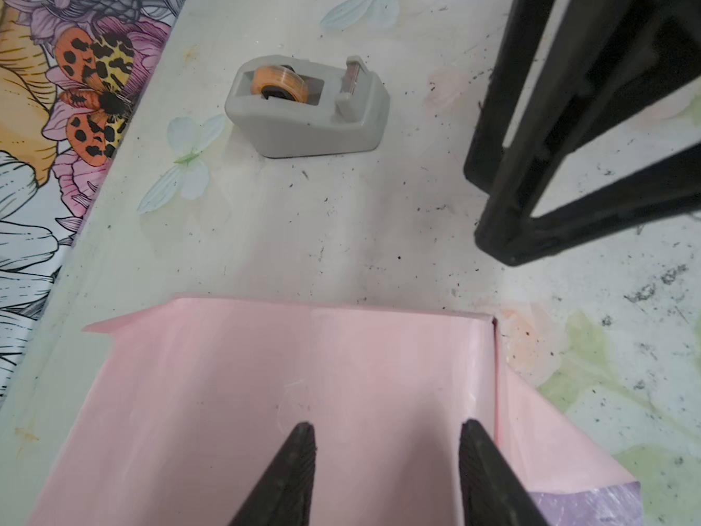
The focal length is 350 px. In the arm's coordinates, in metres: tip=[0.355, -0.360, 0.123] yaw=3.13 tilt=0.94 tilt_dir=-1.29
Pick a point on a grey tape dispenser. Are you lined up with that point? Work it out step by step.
Grey tape dispenser: pixel (305, 109)
Going straight down, the gripper lands at: (414, 439)
Offset right in the image ~ -0.086 m
Offset up in the image ~ 0.196 m
Image right, in the arm's axes = (cos(yaw), sin(yaw)) = (cos(3.13), sin(3.13)) = (-1.000, 0.012)
Image up, in the arm's axes = (-sin(yaw), cos(yaw)) = (-0.012, -1.000)
Move = offset right * image right + offset up * image up = -0.086 * (-1.000, 0.012) + 0.196 * (-0.012, -1.000) = (0.084, -0.197) m
Target = tip + move = (0.355, -0.360) + (0.084, -0.197) = (0.439, -0.557) m
Distance to move = sqrt(0.084**2 + (-0.197)**2) = 0.214 m
Lined up (within 0.02 m)? 0.214 >= 0.02, so no
